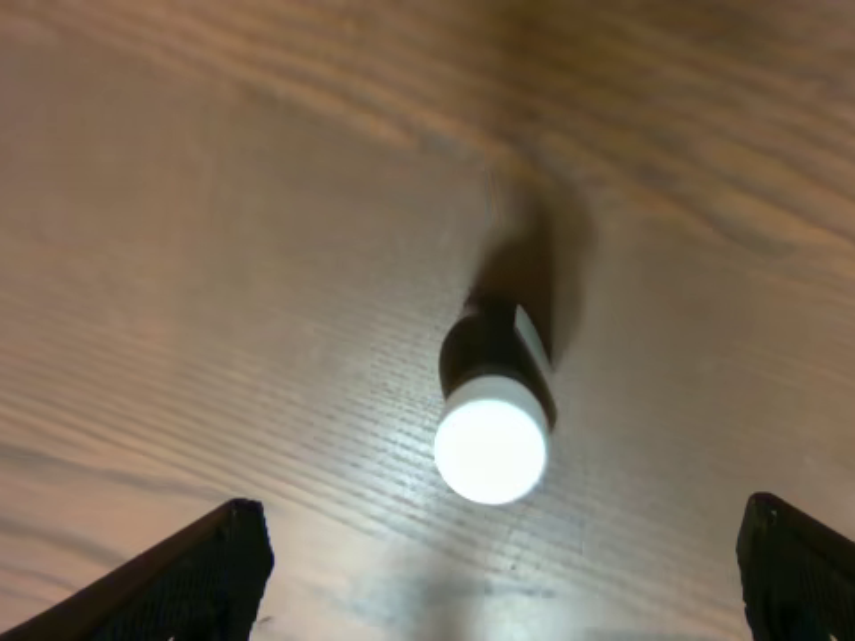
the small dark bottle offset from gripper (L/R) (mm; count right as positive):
+3
